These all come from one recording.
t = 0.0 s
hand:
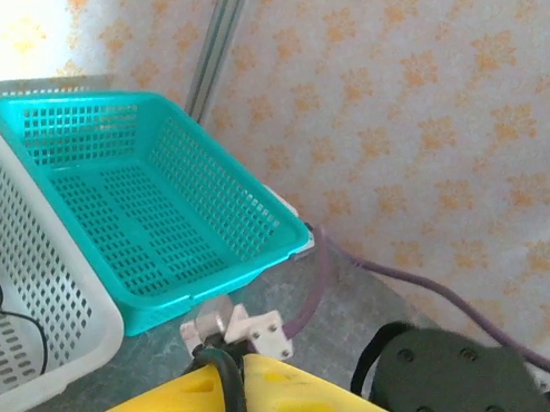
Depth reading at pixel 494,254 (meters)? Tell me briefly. The distance between the lens and pixel 494,254 is 0.653 m.
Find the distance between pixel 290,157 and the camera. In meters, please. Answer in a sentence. In this image, the depth of pixel 290,157 is roughly 0.801 m.
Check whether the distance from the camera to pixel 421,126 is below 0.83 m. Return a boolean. True
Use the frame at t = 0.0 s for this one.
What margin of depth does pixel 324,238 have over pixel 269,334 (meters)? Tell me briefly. The extra depth of pixel 324,238 over pixel 269,334 is 0.521 m.
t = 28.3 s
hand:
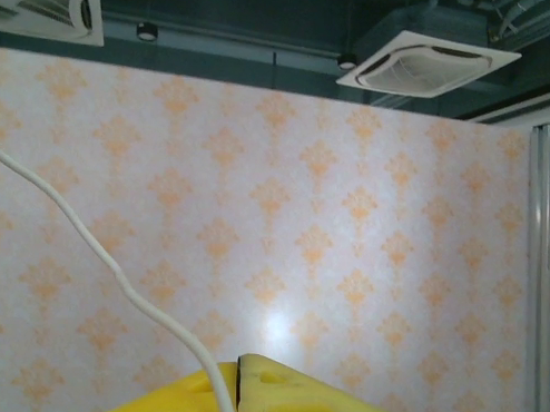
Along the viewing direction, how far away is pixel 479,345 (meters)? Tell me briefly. By my estimate, pixel 479,345 is 0.732 m from the camera.
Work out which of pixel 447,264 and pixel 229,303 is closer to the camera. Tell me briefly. Depth-wise, of pixel 447,264 and pixel 229,303, the nearer is pixel 229,303.
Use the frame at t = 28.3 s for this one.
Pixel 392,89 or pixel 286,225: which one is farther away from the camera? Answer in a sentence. Between pixel 286,225 and pixel 392,89, the one that lies farther from the camera is pixel 392,89.
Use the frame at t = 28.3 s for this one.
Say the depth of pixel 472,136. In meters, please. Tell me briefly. Pixel 472,136 lies at roughly 0.750 m from the camera.
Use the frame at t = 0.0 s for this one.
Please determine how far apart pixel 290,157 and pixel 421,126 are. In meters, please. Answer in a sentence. In the real scene, pixel 290,157 and pixel 421,126 are separated by 0.235 m, point to point.
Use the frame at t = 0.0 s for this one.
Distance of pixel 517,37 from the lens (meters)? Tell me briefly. Pixel 517,37 has a depth from the camera of 0.570 m.
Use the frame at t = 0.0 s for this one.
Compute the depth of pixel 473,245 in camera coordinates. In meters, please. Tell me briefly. The camera sees pixel 473,245 at a depth of 0.666 m.
